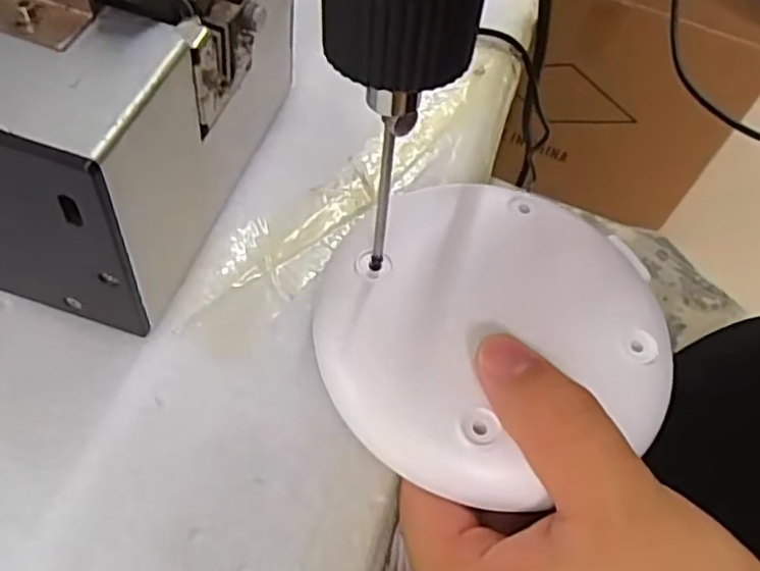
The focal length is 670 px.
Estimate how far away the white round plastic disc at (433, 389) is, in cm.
20.2
